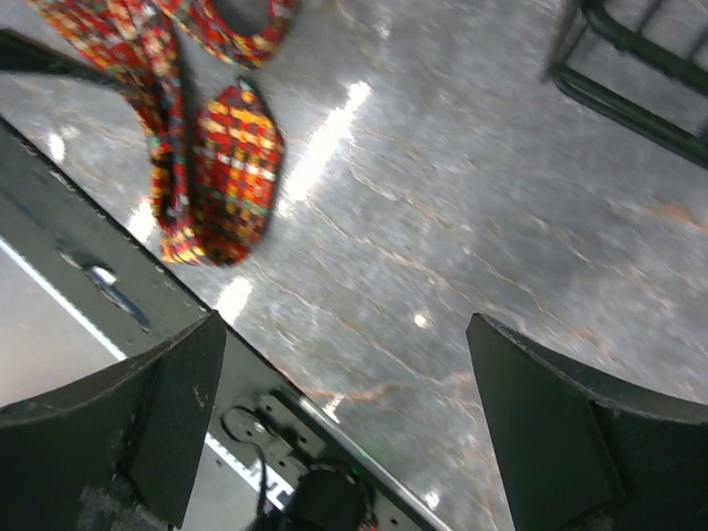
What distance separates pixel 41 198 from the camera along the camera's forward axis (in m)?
0.417

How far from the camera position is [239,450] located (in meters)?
0.412

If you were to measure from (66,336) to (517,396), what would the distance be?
49.9cm

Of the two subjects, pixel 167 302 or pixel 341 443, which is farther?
pixel 167 302

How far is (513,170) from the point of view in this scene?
0.258 meters

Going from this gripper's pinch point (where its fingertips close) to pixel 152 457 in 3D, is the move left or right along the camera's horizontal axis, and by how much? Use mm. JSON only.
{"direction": "left", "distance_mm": 42}

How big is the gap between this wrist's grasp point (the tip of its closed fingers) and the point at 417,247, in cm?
15.6

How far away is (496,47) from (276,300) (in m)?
0.234

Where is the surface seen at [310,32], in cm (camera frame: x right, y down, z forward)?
(-2.7, -15.1, 27.8)

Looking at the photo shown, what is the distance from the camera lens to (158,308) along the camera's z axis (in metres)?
0.400

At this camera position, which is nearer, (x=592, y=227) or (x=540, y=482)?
(x=540, y=482)

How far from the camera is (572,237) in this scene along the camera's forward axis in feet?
0.841

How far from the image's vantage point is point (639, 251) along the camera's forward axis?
0.245 metres

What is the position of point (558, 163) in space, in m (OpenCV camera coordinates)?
(0.119, -0.060, 0.248)

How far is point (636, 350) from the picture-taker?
10.26 inches

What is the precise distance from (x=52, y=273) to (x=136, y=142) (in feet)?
0.617

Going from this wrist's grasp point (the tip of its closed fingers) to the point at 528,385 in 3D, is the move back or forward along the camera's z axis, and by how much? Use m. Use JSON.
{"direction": "back", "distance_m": 0.048}

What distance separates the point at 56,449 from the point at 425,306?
0.845ft

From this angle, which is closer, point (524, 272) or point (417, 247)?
point (524, 272)

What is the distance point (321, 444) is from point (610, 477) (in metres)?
0.326

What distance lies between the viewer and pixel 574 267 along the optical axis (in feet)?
0.854

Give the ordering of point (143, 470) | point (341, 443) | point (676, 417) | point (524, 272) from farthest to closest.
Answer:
point (341, 443) → point (524, 272) → point (143, 470) → point (676, 417)

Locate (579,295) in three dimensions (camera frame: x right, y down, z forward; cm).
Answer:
(14.0, 1.8, 26.4)

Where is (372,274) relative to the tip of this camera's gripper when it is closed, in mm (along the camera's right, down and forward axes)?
(16, -15, 163)

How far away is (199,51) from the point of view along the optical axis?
31.2cm

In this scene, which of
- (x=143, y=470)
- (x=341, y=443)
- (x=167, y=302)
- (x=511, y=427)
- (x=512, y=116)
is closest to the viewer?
(x=143, y=470)

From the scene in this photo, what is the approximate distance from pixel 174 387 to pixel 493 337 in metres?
0.088
